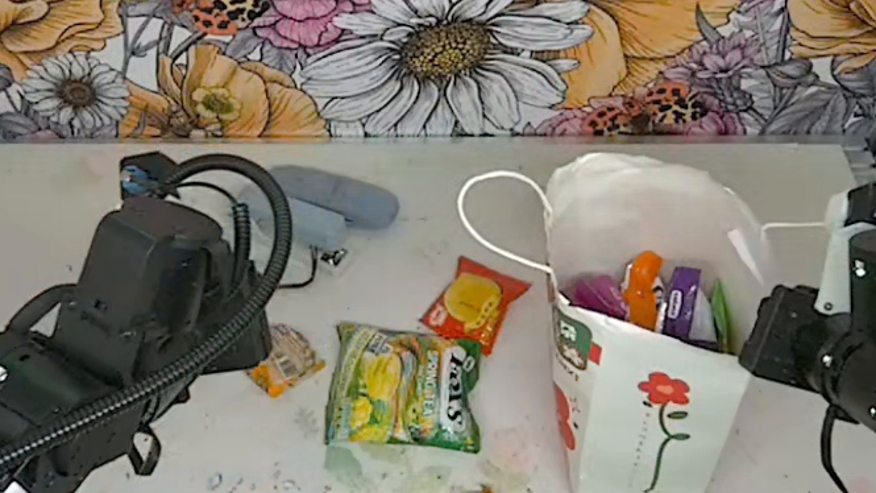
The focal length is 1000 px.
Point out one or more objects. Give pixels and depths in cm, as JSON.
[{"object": "purple Fox's candy bag", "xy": [679, 297], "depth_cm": 85.7}]
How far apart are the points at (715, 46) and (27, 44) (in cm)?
80.2
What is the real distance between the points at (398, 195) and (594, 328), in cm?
44.5
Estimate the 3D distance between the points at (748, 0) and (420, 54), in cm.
37.3
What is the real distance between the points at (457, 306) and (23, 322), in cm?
60.2
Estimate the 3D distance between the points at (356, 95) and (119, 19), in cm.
28.8
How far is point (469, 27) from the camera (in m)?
1.139
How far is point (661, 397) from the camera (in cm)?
79.0
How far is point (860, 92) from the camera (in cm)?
123.6
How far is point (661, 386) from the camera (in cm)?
78.0
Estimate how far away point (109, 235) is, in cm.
51.4
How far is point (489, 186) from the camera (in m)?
0.789
